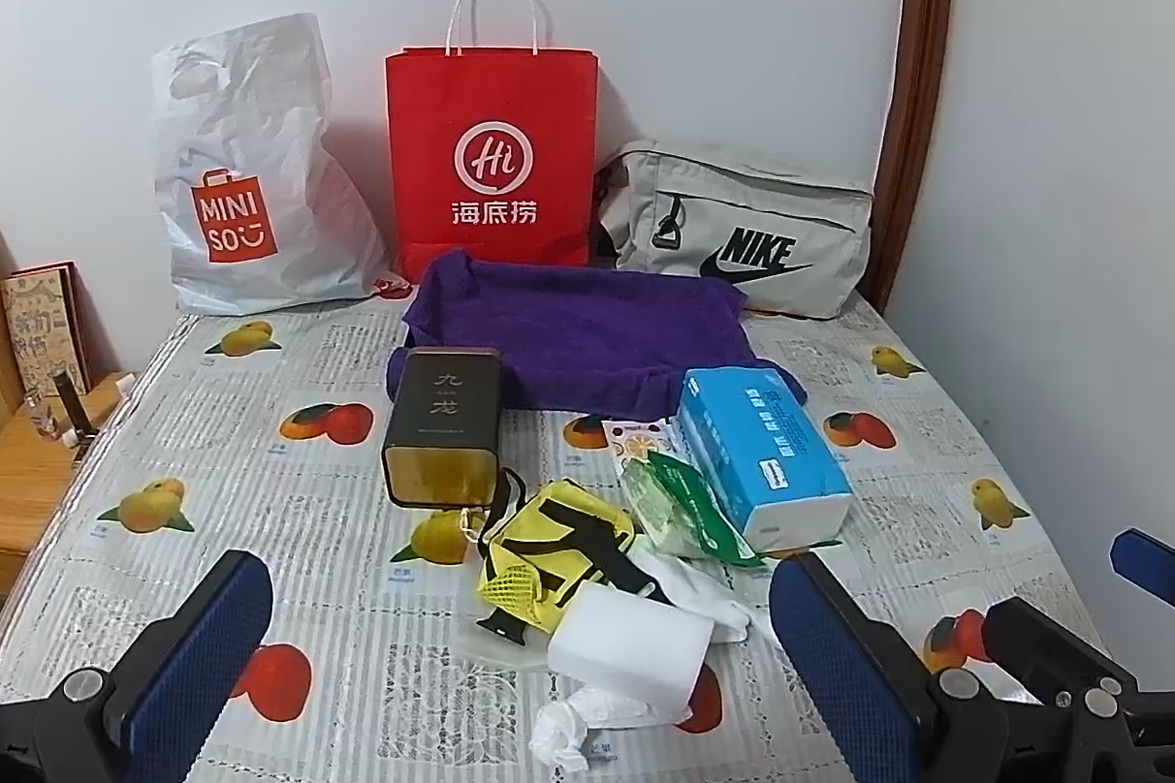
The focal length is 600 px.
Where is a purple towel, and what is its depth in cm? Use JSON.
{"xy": [583, 340], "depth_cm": 61.2}
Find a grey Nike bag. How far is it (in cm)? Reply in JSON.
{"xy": [739, 218], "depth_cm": 64.1}
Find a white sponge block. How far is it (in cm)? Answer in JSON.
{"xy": [620, 642], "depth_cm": 29.0}
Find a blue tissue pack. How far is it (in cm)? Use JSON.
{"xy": [777, 481], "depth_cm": 38.0}
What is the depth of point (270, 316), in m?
0.637
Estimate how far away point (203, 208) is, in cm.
53.9
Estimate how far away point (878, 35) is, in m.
0.647
